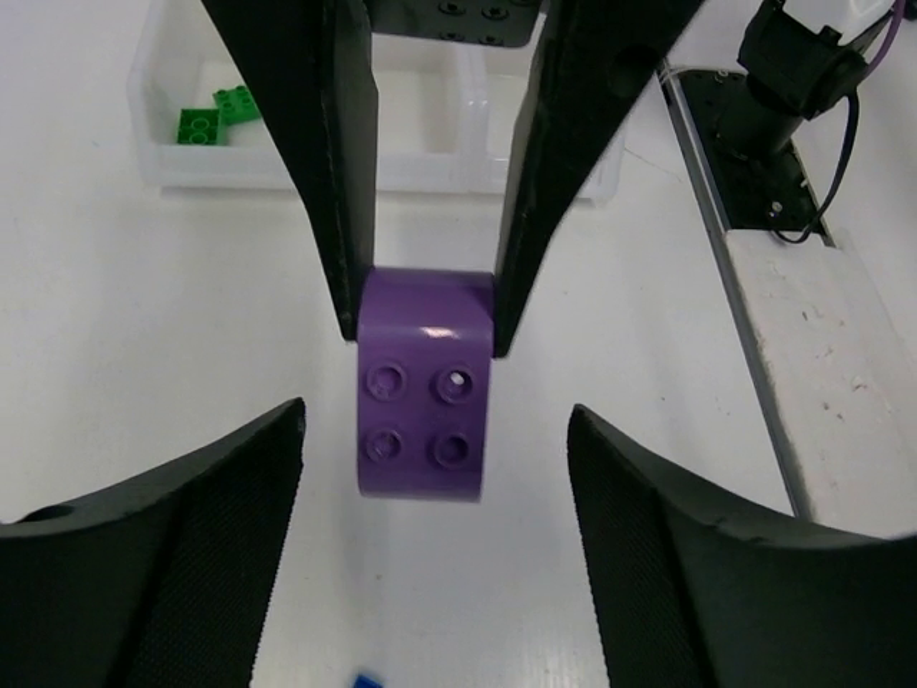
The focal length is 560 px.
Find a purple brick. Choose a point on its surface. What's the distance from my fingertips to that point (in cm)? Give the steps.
Where the fingertips would meet: at (434, 414), depth ≈ 14.9 cm
Purple brick: at (424, 337), depth ≈ 12.9 cm
Forward = object depth - fingertip depth = 12.9 - 14.9 = -2.0 cm
Right of the fingertips ≈ -0.1 cm
Down from the fingertips ≈ -2.0 cm
Straight-line distance = √(forward² + right² + down²) = √((-2.0)² + (-0.1)² + (-2.0)²) = 2.8 cm
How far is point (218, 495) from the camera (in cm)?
9.7
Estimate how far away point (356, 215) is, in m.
0.12
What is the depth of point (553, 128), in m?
0.10
